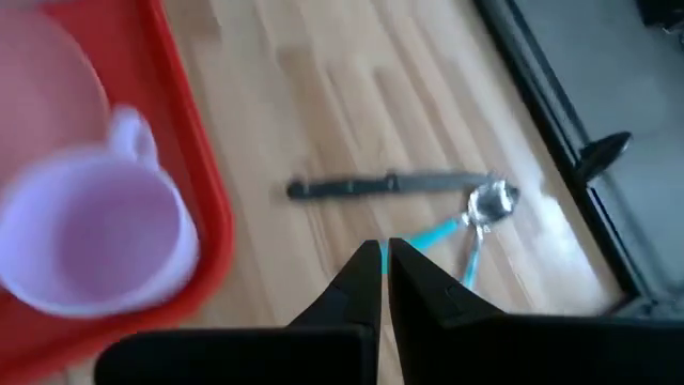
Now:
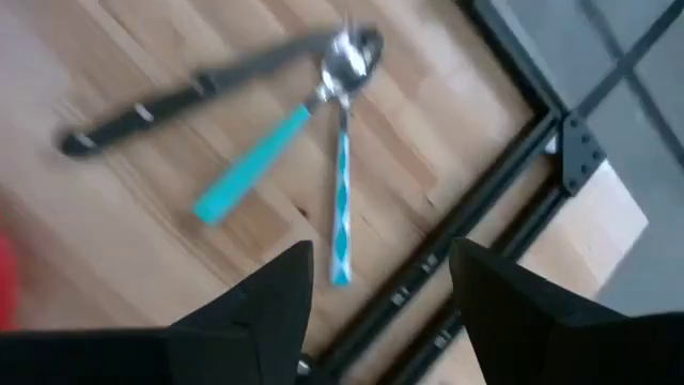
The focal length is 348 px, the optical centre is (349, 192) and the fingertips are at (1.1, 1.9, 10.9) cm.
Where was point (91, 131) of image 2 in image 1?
[310, 184]
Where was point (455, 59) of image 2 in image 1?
[565, 227]
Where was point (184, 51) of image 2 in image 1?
[382, 156]
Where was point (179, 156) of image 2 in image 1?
[354, 225]
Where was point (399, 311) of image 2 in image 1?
out of view
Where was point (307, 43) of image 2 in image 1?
[466, 179]
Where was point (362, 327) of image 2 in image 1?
out of view
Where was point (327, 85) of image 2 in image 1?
[470, 213]
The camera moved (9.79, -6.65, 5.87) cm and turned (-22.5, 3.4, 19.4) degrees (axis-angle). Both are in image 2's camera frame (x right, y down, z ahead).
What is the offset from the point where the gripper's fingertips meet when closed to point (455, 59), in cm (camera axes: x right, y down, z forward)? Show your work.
In image 1: (565, 227)
Lens distortion: small
Without the rotation = (565, 227) rotated by (22.5, -3.4, -19.4) degrees = (529, 15)
Shift in x = 529 - 455 = 74 px
Pixels from centre = 529 - 349 = 180 px
Depth = (focal length × move right - pixels from centre × move ahead) / shift = (348 × 9.79 - 180 × 5.87) / 74 = (3406.92 - 1056.6) / 74 = 2350.32 / 74 = 31.8 cm
Right of the camera ≈ 9.8 cm
Down from the camera ≈ -12.3 cm
Offset = (right, down, depth) - fingertips = (9.8, -12.3, 31.8) - (1.1, 1.9, 10.9) = (8.7, -14.2, 20.9) cm
Between the fingers? no
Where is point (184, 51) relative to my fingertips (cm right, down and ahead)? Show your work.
In image 1: (382, 156)
Lens distortion: small
Without the rotation = (382, 156) rotated by (22.5, -3.4, -19.4) degrees = (324, 0)
Shift in x = 324 - 184 = 140 px
Pixels from centre = 324 - 349 = -25 px
Depth = (focal length × move right - pixels from centre × move ahead) / shift = (348 × 9.79 - (-25) × 5.87) / 140 = (3406.92 - (-146.75)) / 140 = 3553.67 / 140 = 25.4 cm
Right of the camera ≈ -12.2 cm
Down from the camera ≈ -10.4 cm
Offset = (right, down, depth) - fingertips = (-12.2, -10.4, 25.4) - (1.1, 1.9, 10.9) = (-13.3, -12.3, 14.5) cm
Between the fingers? no
